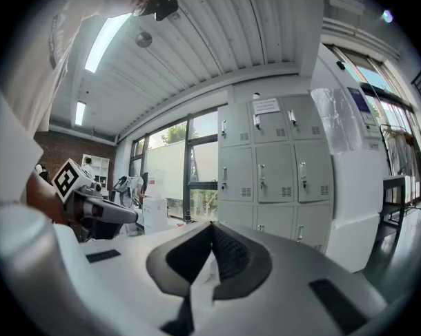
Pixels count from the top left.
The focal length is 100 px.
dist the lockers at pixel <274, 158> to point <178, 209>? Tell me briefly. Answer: Close to 1.95 m.
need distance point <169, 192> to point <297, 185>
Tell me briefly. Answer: Roughly 2.19 m in a straight line.
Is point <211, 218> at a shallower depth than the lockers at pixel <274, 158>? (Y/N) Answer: N
